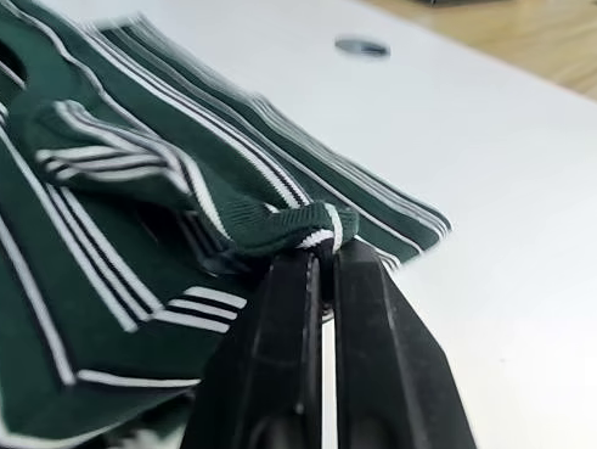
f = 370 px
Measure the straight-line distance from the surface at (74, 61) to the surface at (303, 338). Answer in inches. around 11.1 in
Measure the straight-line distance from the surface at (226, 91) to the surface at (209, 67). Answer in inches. around 1.7 in
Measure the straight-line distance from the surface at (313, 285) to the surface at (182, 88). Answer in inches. around 9.2 in
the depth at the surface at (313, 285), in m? around 0.074 m
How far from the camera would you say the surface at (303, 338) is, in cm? around 6.1 cm
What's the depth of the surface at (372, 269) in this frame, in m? around 0.076 m
